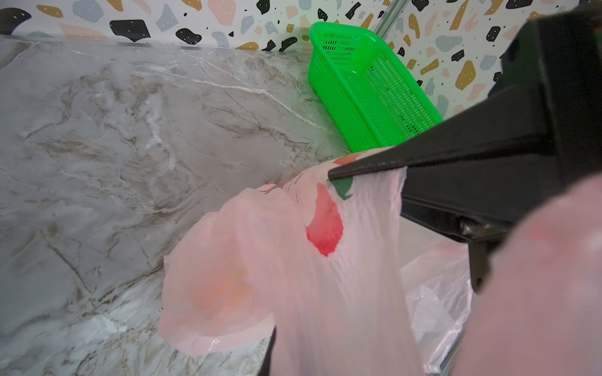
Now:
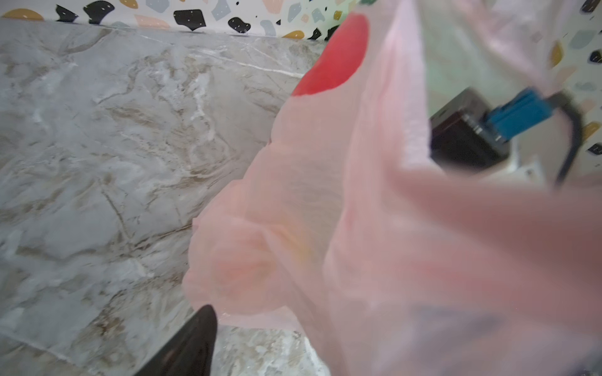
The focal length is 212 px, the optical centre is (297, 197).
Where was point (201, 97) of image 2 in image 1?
[155, 121]
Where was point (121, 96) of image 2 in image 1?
[56, 127]
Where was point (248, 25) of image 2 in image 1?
[199, 37]
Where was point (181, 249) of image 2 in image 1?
[154, 293]
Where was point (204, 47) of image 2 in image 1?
[152, 63]
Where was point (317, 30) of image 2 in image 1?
[271, 42]
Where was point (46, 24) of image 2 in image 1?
out of view
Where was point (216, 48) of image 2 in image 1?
[165, 64]
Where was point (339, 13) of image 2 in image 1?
[291, 26]
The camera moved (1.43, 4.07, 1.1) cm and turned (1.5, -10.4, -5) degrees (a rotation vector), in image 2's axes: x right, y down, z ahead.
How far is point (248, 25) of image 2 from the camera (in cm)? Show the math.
Same point in image 1: (199, 37)
Lens distortion: small, but non-square pixels can throw off triangulation
Depth by eye: about 48.0 cm
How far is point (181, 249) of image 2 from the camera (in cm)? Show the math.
Same point in image 1: (154, 293)
Lens distortion: small, but non-square pixels can throw off triangulation
Depth by eye: about 26.9 cm
